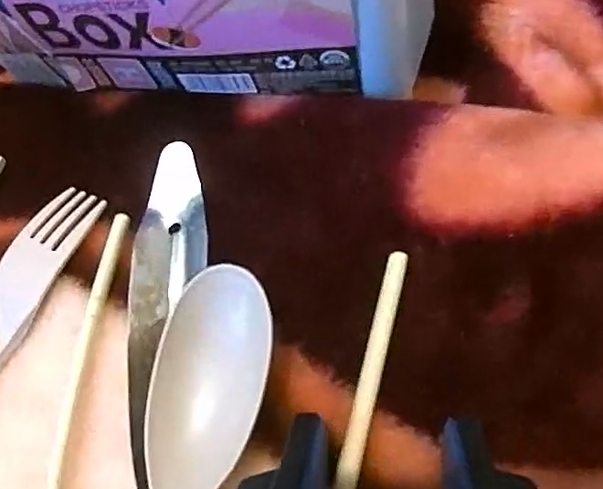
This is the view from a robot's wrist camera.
### depth from camera for pixel <37, 20>
Answer in centimeters.
Somewhere near 16.1cm.

### Less than 8cm between the lens and pixel <382, 215>? True or false?
false

### How far is it from pixel <37, 20> over to pixel <453, 118>, in centimeters?
13.8cm

